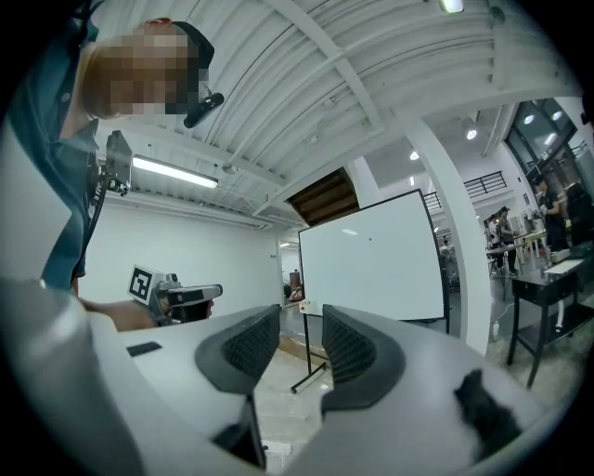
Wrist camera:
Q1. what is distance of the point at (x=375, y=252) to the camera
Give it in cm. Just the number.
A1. 95.8

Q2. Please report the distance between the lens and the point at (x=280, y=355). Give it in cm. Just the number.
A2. 176.4

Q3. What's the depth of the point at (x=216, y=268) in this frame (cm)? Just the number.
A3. 267.1

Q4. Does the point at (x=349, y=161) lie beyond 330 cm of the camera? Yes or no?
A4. No.

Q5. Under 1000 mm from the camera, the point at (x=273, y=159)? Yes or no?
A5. No.

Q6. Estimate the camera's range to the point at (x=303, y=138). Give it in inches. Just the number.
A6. 61.0

